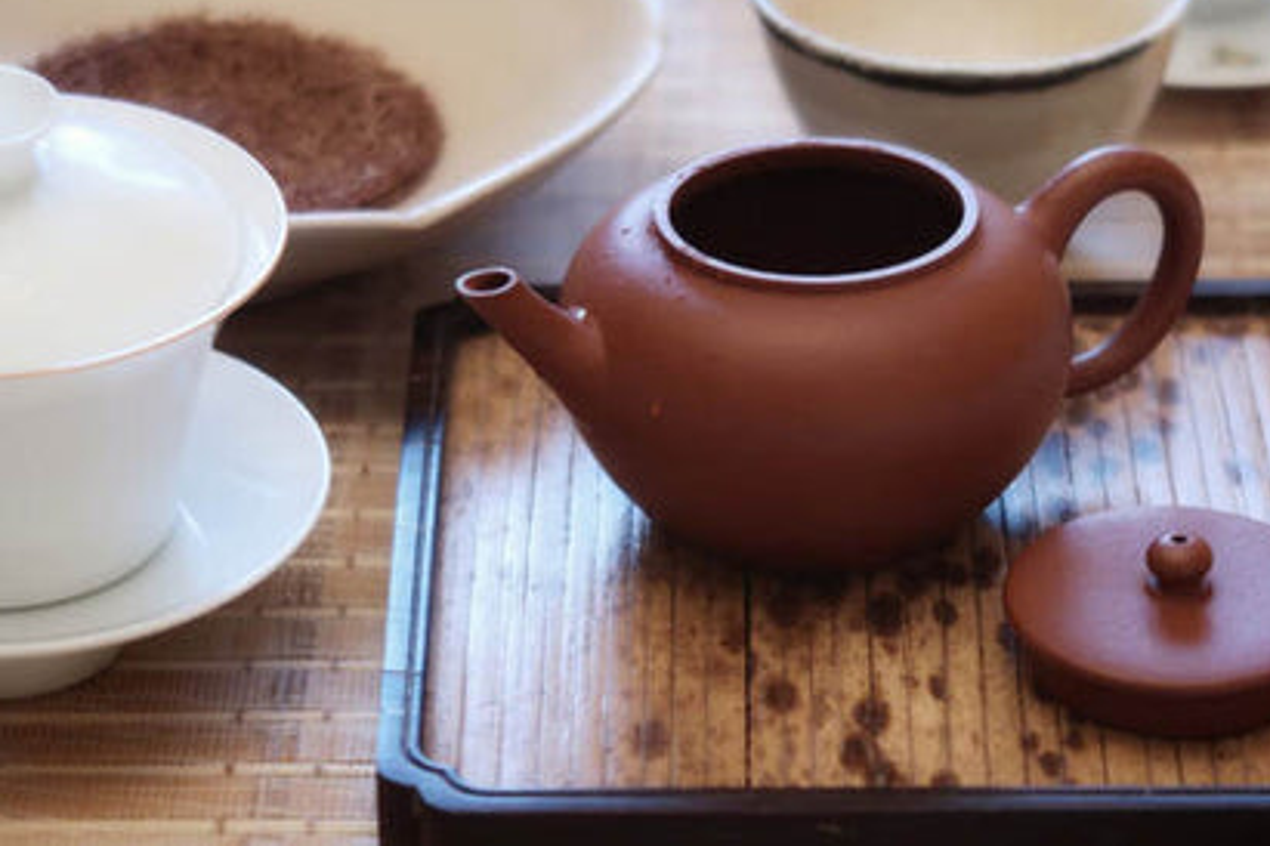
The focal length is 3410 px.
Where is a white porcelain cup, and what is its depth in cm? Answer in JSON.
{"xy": [968, 23], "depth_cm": 79.1}
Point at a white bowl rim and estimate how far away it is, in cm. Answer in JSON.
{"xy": [965, 69], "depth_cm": 70.3}
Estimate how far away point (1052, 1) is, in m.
0.785
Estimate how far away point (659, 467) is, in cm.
60.3
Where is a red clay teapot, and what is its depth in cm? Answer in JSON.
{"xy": [829, 344], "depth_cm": 58.7}
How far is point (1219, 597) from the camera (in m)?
0.594
